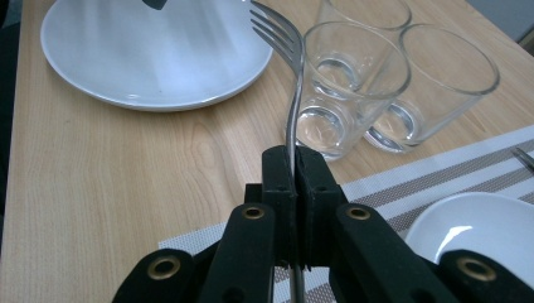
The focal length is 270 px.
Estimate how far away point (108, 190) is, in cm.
18.9
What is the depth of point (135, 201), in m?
0.19
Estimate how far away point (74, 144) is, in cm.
20.4
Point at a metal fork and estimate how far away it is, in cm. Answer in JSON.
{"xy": [281, 34], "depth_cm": 14.3}
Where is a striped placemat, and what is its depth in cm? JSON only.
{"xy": [479, 167], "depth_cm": 25.4}
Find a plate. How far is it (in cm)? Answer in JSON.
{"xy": [169, 59], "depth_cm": 25.4}
